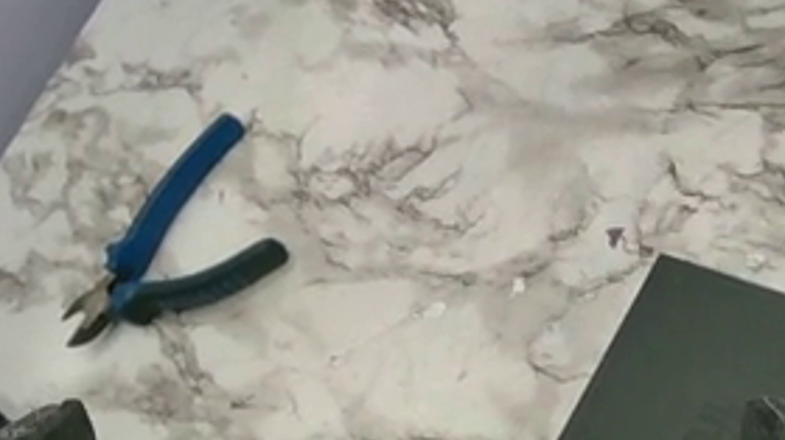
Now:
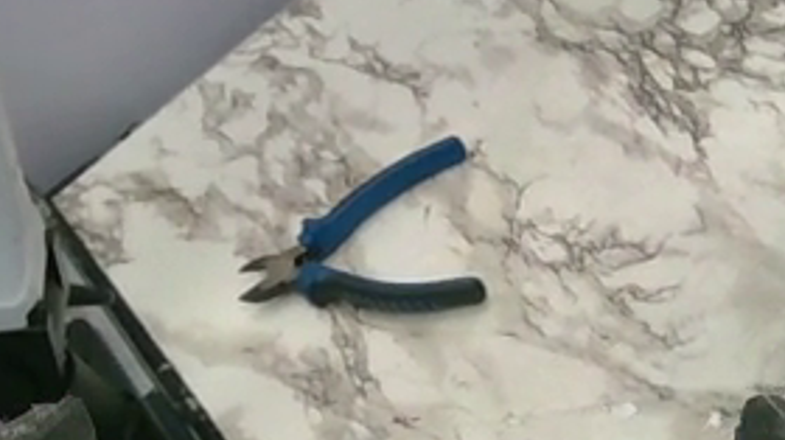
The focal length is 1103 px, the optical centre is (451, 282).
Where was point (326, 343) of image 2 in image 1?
[157, 357]
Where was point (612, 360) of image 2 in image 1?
[414, 267]
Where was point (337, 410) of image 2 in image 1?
[180, 417]
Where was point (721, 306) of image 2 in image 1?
[502, 174]
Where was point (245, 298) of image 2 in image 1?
[73, 343]
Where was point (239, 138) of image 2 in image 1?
[46, 197]
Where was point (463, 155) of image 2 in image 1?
[242, 129]
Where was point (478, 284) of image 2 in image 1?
[275, 243]
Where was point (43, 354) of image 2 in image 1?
out of view
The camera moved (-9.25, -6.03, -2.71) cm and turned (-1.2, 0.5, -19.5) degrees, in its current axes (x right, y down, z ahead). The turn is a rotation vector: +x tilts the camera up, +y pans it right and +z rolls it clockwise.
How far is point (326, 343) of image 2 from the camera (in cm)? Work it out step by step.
Same point in image 1: (157, 357)
Lens distortion: small
Without the rotation = (157, 357) rotated by (1.2, -0.5, 19.5) degrees = (143, 230)
Parallax in x = 143 − 326 = -183 px
Pixels from centre = 143 − 451 = -308 px
Depth = (focal length × move right − pixels from centre × move ahead) ÷ parallax = (1103 × (-9.25) − (-308) × (-2.71)) ÷ (-183) = (-10202.75 − 834.68) ÷ (-183) = -11037.43 ÷ (-183) = 60.3 cm
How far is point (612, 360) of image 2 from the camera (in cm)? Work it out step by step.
Same point in image 1: (414, 267)
Lens distortion: small
Without the rotation = (414, 267) rotated by (1.2, -0.5, 19.5) degrees = (416, 231)
Parallax in x = 416 − 612 = -196 px
Pixels from centre = 416 − 451 = -35 px
Depth = (focal length × move right − pixels from centre × move ahead) ÷ parallax = (1103 × (-9.25) − (-35) × (-2.71)) ÷ (-196) = (-10202.75 − 94.85) ÷ (-196) = -10297.6 ÷ (-196) = 52.5 cm
